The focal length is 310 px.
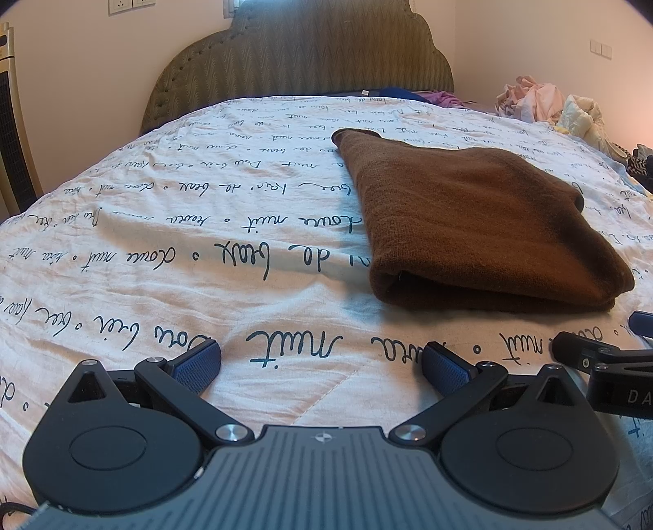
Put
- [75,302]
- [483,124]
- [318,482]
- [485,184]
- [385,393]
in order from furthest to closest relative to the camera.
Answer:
[483,124], [485,184], [75,302], [385,393], [318,482]

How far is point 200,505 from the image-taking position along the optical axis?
1.54 inches

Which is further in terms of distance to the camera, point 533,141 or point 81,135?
point 81,135

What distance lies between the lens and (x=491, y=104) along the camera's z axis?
68.03 inches

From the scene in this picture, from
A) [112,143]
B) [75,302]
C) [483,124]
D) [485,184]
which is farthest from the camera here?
[112,143]

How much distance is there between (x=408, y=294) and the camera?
15.0 centimetres

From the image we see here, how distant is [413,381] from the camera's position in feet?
0.42

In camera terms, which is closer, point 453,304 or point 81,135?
point 453,304

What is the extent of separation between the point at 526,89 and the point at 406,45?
868 millimetres

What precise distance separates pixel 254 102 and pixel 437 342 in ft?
2.30

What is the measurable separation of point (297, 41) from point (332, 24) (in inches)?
8.68

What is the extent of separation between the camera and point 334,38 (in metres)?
1.08

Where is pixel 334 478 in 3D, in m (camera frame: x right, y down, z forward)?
(0.002, 0.039, 0.048)

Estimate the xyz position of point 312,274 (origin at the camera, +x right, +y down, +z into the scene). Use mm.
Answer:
(-6, 1, 176)

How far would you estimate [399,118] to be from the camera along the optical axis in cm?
53.9

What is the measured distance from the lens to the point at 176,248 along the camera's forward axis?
19.0 cm

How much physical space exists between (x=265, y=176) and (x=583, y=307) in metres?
0.31

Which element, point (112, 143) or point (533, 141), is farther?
point (112, 143)

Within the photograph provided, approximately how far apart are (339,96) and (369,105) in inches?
31.03

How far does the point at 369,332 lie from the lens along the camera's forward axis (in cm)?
14.8

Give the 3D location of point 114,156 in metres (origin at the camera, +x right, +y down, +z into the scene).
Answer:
(-0.399, -0.224, 0.454)

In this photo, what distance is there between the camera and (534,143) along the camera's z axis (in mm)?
502

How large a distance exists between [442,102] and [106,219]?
118.0cm
